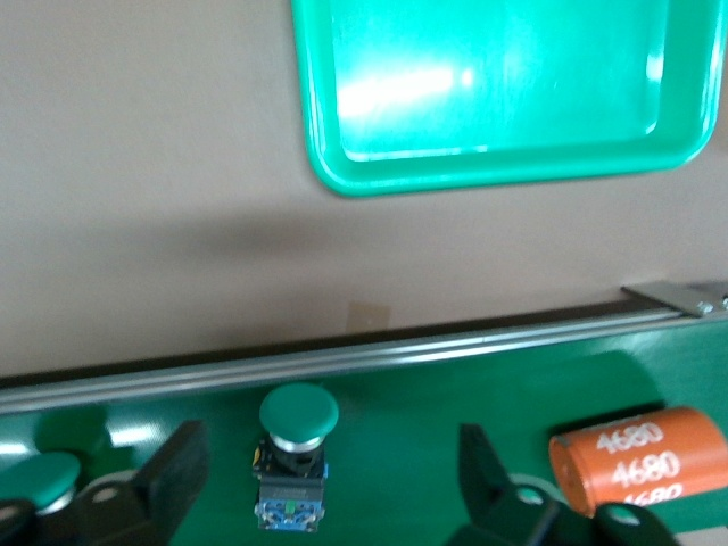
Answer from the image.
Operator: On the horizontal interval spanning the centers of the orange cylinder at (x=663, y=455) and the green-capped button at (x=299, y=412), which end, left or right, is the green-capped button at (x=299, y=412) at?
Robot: Left.
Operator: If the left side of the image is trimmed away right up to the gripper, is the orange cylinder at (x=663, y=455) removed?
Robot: No.
